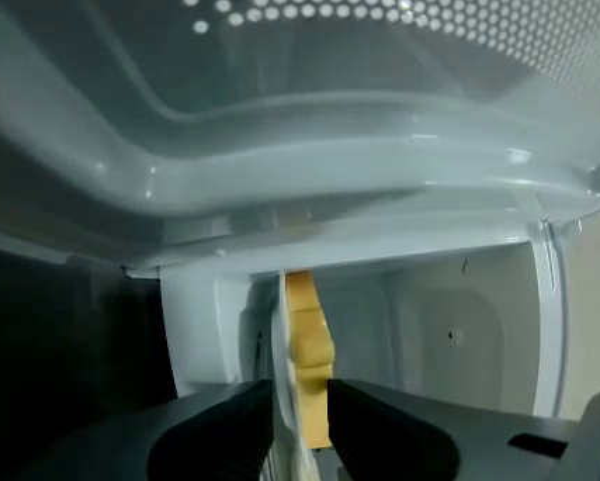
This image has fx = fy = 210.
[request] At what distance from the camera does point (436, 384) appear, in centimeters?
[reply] ~20.6 cm.
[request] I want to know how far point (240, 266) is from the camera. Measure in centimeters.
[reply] ~8.6 cm.
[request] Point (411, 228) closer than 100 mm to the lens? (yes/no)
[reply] Yes.
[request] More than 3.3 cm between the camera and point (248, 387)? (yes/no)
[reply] Yes.
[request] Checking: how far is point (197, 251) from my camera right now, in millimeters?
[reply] ~75 mm.
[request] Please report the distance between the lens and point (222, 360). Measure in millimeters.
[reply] ~79 mm.
